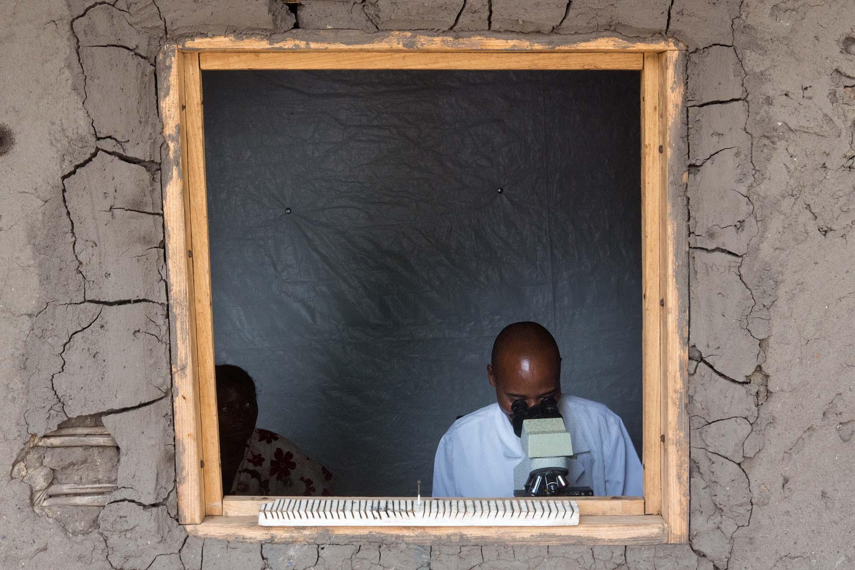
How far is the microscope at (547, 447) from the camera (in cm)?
205.5
